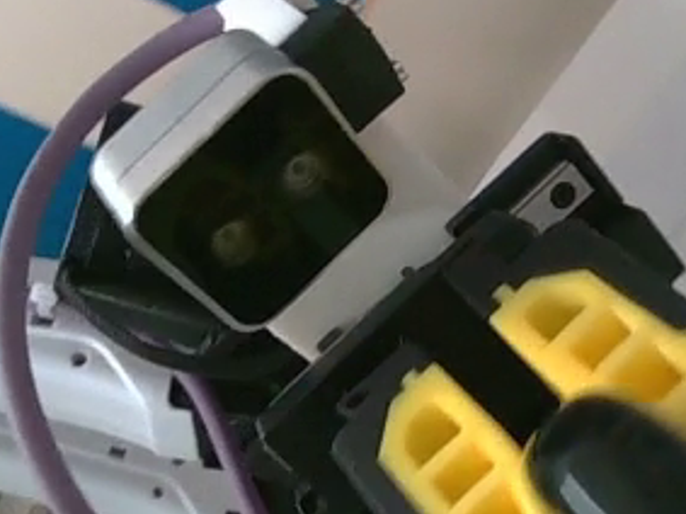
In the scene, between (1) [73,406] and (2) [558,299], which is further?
(1) [73,406]

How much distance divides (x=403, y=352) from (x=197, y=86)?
2.50 inches

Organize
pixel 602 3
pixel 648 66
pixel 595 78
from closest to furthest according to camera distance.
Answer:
pixel 648 66 → pixel 595 78 → pixel 602 3

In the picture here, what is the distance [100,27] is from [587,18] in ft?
1.146

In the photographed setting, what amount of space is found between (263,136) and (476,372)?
0.062 m

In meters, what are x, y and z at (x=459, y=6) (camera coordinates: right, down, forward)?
(0.083, -0.178, 0.688)

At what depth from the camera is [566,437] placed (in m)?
0.128

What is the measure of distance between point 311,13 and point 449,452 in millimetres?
85

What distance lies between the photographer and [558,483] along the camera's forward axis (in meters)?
0.127

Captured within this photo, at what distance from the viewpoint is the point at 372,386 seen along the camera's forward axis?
0.185 metres

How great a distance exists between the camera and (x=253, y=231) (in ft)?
0.582

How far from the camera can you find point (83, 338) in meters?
0.342

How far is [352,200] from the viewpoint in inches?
7.18

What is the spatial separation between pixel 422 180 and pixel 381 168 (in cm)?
1.3

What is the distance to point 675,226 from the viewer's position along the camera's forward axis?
49.0 cm

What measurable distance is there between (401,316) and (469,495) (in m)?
0.046

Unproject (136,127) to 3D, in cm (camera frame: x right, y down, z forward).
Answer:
(-3.7, -2.3, 17.3)

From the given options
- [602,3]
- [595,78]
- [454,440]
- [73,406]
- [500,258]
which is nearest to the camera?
[454,440]

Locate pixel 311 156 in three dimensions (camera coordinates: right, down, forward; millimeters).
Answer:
(-6, -18, 174)

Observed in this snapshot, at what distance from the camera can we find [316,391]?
19.3cm

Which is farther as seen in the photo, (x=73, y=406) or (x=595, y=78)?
(x=595, y=78)

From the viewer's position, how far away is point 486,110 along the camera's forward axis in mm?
737
